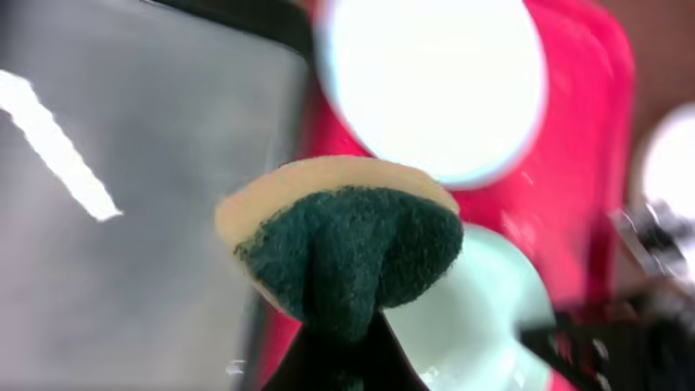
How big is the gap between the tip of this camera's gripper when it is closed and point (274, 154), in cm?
16.2

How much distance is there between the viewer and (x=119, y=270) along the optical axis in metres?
0.21

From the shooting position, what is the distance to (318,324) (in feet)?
0.25

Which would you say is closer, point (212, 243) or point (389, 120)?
point (212, 243)

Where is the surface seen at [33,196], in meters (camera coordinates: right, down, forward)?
(-0.178, 0.000, 0.196)

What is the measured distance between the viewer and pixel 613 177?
1.079 feet

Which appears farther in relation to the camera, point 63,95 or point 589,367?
point 589,367

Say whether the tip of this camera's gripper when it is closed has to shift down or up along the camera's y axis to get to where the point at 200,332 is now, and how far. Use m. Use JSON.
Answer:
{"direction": "down", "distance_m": 0.052}

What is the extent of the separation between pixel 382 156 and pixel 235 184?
106mm

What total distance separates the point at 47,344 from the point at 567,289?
386mm

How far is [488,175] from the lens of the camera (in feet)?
0.95

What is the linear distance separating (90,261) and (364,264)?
20.2cm

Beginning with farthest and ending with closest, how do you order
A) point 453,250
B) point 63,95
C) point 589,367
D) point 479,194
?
point 479,194, point 589,367, point 63,95, point 453,250

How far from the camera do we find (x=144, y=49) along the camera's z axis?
8.50 inches

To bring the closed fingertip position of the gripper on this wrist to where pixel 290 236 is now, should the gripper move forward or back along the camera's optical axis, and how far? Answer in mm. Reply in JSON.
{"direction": "back", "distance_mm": 21}

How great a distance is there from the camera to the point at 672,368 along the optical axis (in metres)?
0.19

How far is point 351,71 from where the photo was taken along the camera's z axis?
0.828ft

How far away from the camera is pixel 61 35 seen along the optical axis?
0.20 m

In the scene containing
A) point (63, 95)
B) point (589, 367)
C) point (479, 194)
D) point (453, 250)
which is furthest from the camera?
point (479, 194)

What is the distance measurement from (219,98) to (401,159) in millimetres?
134

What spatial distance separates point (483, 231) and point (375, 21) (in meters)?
0.18

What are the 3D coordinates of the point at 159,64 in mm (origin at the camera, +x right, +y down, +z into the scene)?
(-118, -82, 218)

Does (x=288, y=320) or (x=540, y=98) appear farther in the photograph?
(x=540, y=98)

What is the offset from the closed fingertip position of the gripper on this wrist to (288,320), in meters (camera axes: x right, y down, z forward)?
(-0.040, 0.050, 0.141)

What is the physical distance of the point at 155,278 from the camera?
214 millimetres

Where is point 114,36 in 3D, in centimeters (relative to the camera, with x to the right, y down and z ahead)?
(-14.2, -9.6, 21.1)

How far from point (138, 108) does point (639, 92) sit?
0.45 metres
